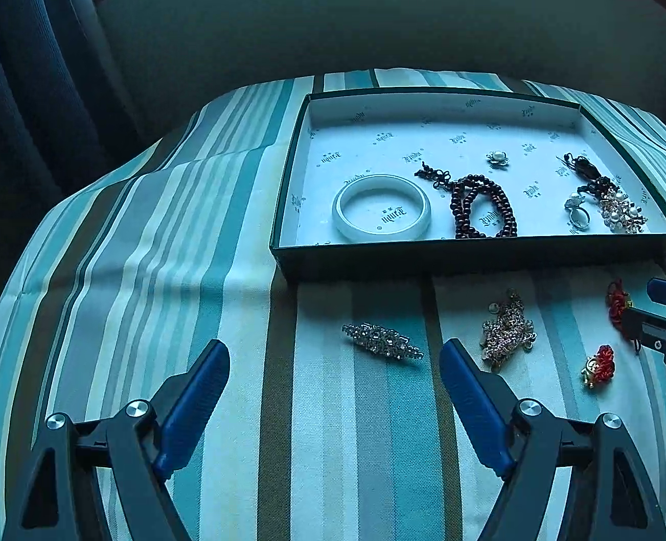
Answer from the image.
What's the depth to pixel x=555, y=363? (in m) Around 0.142 meters.
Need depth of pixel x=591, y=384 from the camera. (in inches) Around 4.9 inches.
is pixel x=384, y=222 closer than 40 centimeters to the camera Yes.
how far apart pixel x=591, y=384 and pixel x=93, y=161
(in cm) Around 89.1 centimeters.
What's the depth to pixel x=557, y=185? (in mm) Around 221 millimeters.
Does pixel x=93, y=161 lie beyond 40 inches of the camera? No.
